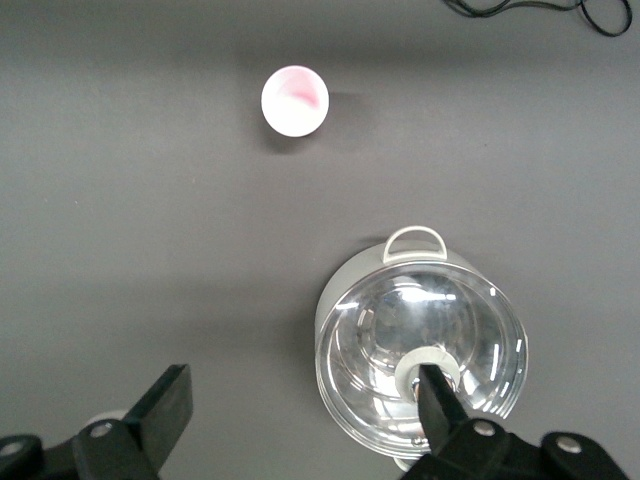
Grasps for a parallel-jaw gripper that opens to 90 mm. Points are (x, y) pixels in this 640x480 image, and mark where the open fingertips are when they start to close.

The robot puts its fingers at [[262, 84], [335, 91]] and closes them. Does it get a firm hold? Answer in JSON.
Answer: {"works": true}

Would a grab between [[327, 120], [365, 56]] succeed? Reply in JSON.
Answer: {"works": false, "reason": "finger_hits_object"}

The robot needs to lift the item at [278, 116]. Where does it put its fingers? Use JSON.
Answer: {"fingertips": [[266, 123], [330, 98]]}

